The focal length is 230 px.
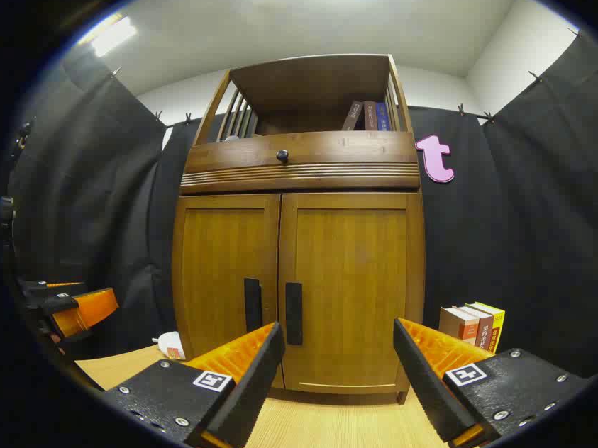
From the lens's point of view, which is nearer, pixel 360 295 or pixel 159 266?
pixel 360 295

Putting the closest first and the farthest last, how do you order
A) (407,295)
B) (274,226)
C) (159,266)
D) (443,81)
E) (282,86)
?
(407,295) → (274,226) → (282,86) → (159,266) → (443,81)

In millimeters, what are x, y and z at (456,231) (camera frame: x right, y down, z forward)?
(755, 48, 908)

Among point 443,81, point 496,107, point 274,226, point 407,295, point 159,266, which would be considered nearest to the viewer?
point 407,295

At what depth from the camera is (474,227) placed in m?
0.88

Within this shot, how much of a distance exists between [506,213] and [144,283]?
200.1cm

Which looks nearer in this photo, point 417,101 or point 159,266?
point 159,266

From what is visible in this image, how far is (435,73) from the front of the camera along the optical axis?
5.472ft

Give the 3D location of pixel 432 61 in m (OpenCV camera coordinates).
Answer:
(1.393, -2.088, 1.572)

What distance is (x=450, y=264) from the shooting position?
0.89 metres

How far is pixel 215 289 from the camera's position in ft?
1.57

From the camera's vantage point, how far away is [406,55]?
1603 millimetres

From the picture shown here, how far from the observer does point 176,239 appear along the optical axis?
1.692ft

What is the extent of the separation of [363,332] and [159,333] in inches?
46.74

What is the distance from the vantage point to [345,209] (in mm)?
446

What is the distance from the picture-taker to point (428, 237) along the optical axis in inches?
37.13

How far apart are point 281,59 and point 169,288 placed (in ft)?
4.30

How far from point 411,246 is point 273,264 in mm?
280

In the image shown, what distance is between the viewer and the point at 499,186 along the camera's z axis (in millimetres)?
872

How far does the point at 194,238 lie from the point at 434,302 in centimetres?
102.6

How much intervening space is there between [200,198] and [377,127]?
2.082 feet

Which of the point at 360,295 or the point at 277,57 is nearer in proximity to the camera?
the point at 360,295

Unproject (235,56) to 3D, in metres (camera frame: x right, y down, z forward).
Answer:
(-0.803, -2.037, 1.764)
